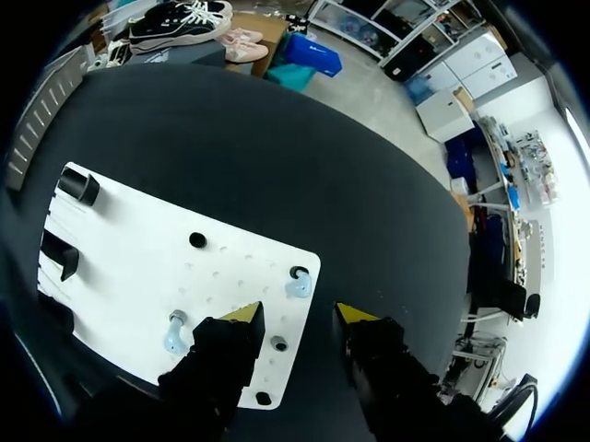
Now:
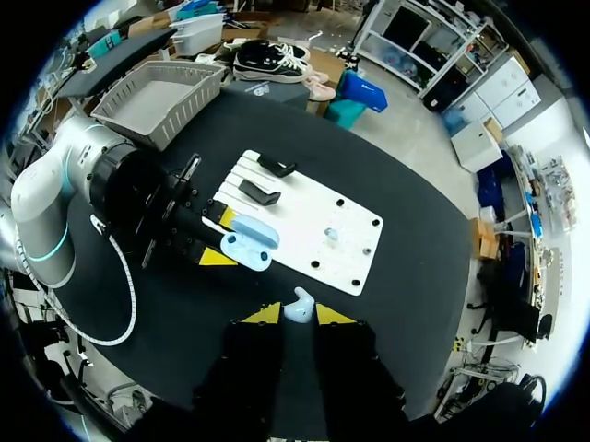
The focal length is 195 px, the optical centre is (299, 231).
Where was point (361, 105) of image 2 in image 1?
[309, 69]
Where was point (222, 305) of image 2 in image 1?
out of view
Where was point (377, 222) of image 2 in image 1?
[303, 269]
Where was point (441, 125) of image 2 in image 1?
[404, 94]
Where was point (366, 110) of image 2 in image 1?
[316, 75]
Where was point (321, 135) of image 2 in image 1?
[189, 93]
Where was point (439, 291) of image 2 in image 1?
[427, 338]
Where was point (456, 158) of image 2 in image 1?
[422, 128]
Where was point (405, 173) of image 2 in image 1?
[368, 143]
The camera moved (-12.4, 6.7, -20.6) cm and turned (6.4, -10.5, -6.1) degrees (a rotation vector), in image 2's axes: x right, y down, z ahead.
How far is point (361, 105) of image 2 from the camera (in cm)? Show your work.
Same point in image 1: (309, 69)
Lens distortion: too large to triangulate
Estimated depth ≈ 108.2 cm
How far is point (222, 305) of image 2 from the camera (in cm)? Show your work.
Same point in image 1: out of view, so can't triangulate
Estimated depth ≈ 27.6 cm
